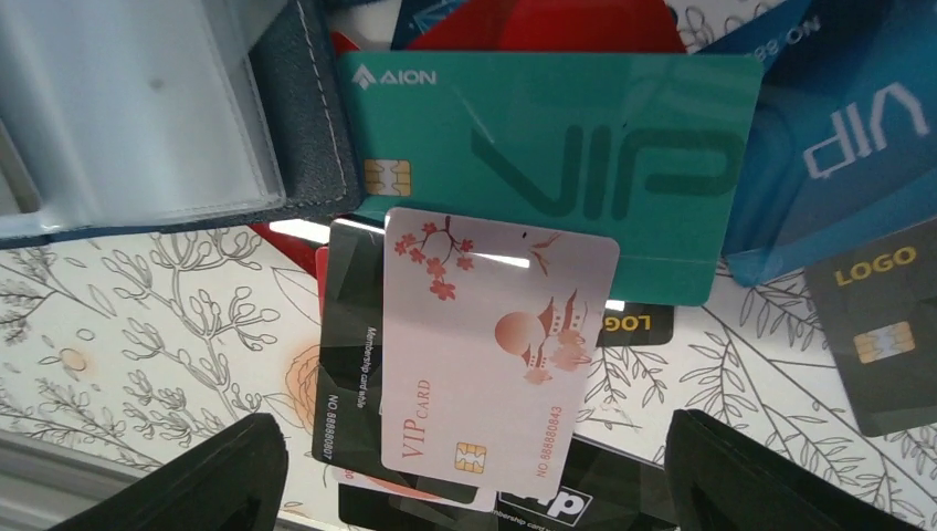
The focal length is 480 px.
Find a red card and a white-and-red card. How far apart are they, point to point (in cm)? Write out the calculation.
Red card: pixel (493, 24), depth ~ 9.6 cm
White-and-red card: pixel (496, 287), depth ~ 11.5 cm
Gap in the image plane ~ 5.4 cm
Depth gap = 11.5 - 9.6 = 1.9 cm
Straight-line distance = sqrt(gap in the image plane**2 + depth gap**2) = sqrt(5.4**2 + 1.9**2) = 5.7 cm
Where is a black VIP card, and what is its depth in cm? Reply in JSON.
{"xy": [873, 284], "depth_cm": 10.5}
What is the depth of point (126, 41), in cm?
9.2
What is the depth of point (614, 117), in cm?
9.7
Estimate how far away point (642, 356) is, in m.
0.122
